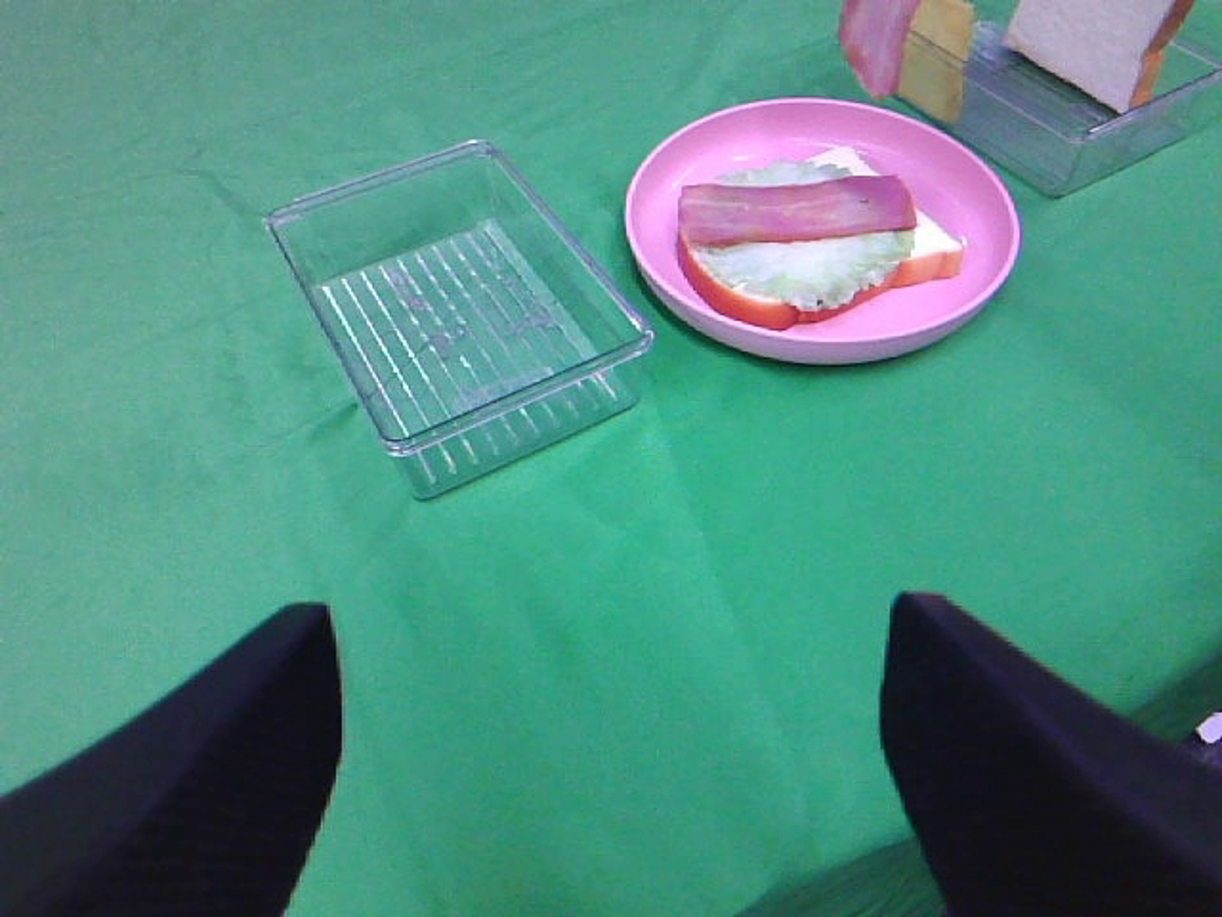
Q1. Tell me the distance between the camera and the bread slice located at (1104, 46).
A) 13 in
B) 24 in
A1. B

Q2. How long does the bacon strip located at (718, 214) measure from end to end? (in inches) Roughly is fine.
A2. 5 in

